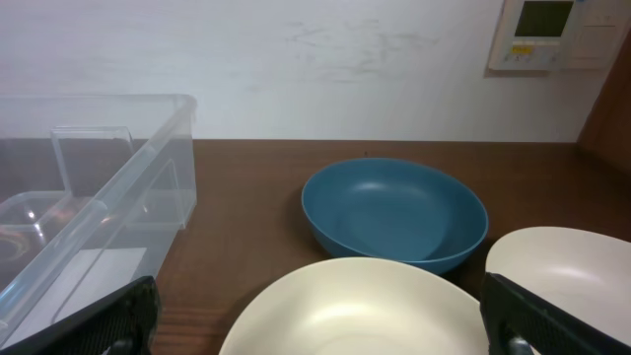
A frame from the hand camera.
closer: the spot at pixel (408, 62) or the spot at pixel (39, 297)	the spot at pixel (39, 297)
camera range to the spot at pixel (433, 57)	55.0 cm
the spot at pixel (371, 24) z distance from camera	52.4 cm
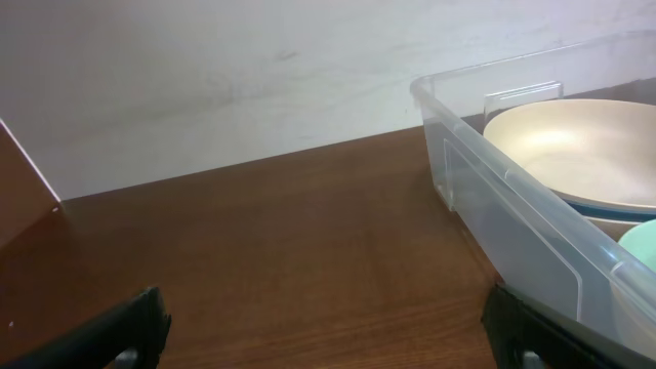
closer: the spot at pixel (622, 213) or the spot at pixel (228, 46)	the spot at pixel (622, 213)
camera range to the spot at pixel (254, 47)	54.2 cm
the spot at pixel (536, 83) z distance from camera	38.7 cm
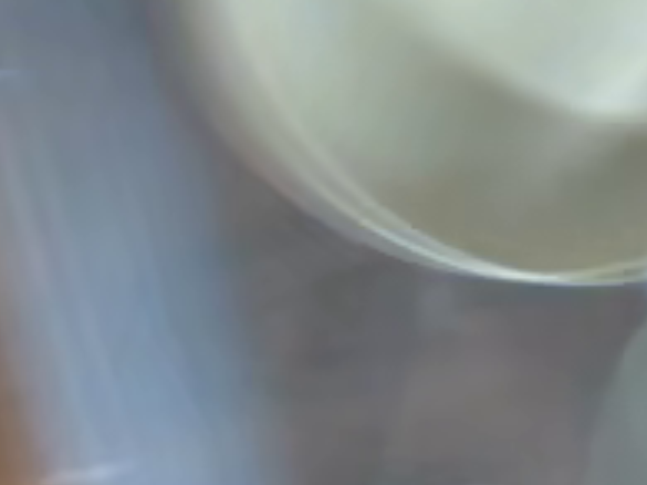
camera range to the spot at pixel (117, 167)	36.5 cm
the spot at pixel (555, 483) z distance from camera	36.0 cm
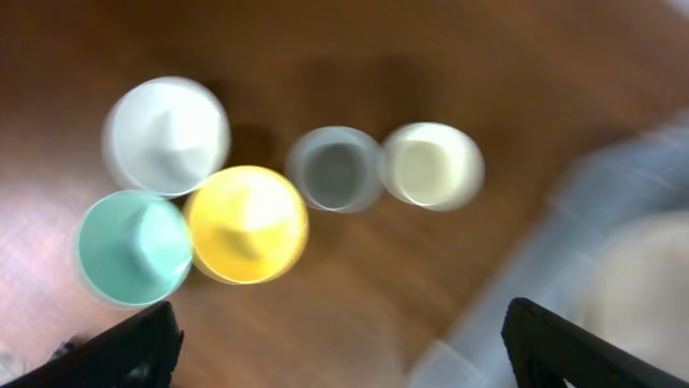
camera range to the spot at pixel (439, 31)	41.1 cm
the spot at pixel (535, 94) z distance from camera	41.2 cm
